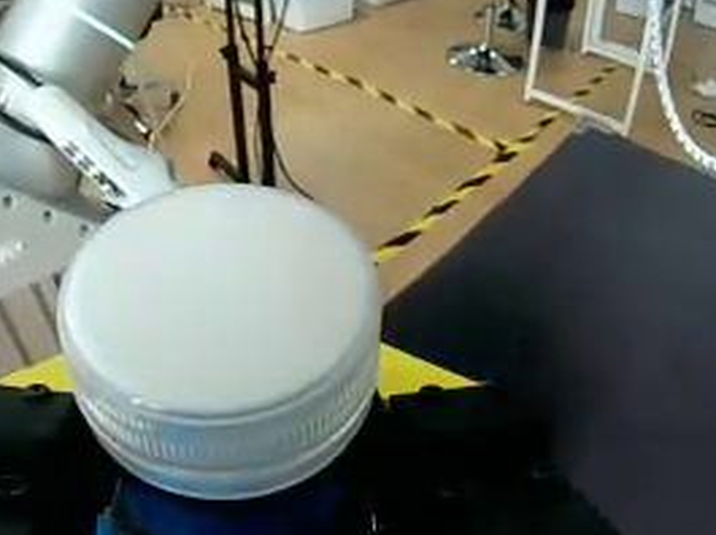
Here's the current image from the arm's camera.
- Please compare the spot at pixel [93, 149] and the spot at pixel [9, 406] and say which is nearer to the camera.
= spot at pixel [9, 406]
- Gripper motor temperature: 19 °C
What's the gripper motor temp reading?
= 19 °C
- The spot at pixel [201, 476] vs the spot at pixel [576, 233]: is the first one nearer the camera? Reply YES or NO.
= YES
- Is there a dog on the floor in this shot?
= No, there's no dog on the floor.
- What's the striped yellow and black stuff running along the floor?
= Hazard marking tape
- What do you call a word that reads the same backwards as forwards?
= A palindrome
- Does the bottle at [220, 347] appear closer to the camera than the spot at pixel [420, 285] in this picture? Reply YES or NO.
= YES
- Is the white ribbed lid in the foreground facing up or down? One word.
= Up
